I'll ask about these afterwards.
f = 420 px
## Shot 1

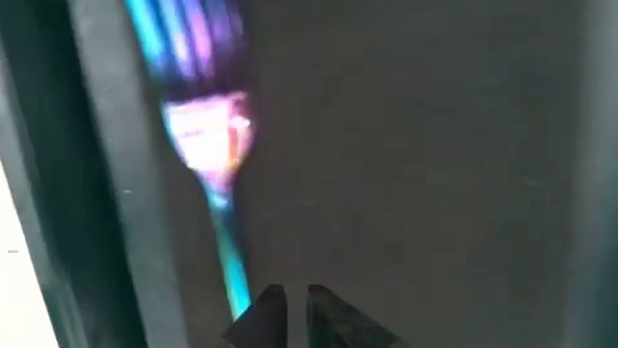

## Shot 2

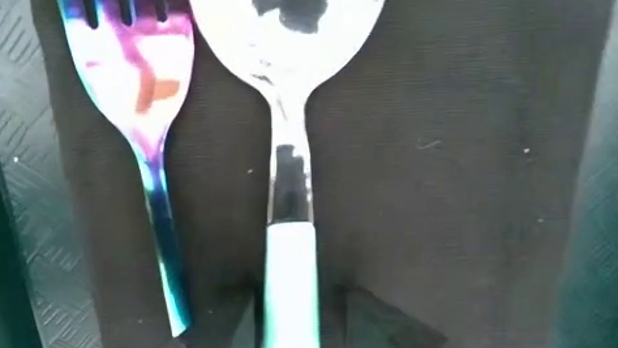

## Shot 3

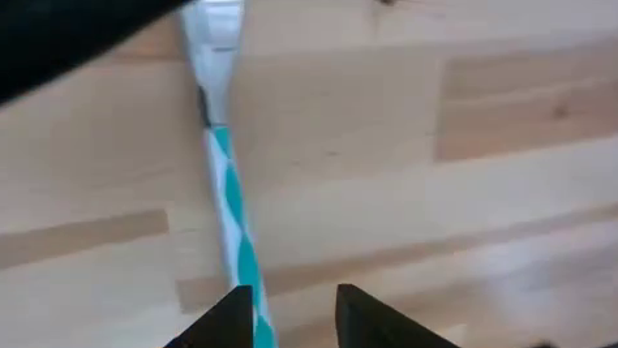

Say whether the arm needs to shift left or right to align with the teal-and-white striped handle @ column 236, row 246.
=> Left, as far as I can tell.
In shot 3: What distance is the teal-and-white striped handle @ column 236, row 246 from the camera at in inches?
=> 5.8 inches.
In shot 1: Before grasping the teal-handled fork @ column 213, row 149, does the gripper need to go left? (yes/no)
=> yes
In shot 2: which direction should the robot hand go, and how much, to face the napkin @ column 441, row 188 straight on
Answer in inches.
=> 1.4 inches to the right and 1.2 inches up, roughly.
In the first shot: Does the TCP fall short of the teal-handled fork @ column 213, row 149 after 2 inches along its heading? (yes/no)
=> no
